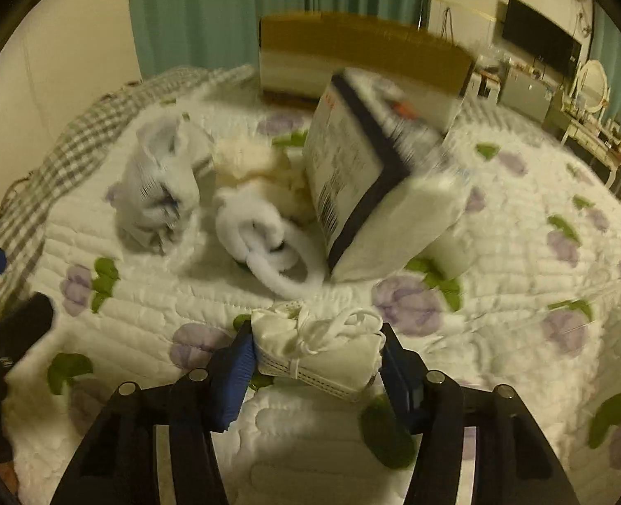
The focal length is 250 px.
Now determine: the spot at column 357, row 452 or the floral quilt at pixel column 523, row 314, which is farther from the camera? Answer: the floral quilt at pixel column 523, row 314
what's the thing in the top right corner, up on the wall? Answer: dark flat-screen TV
Tell me the distance from the camera to the tissue pack at pixel column 375, row 182. Answer: 9.3 centimeters
depth from camera for the spot at column 246, row 455 Answer: 8.5 centimeters
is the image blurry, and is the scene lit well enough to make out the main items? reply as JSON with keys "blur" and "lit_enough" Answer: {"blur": "slight", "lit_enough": true}
Under 7.9 centimeters from the camera, the grey-white sock at pixel column 161, row 182? Write 1 for yes and 0 for no. Answer: 0
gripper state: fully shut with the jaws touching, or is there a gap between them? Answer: There's a gap between the jaws, with a white cloth bundle in it.
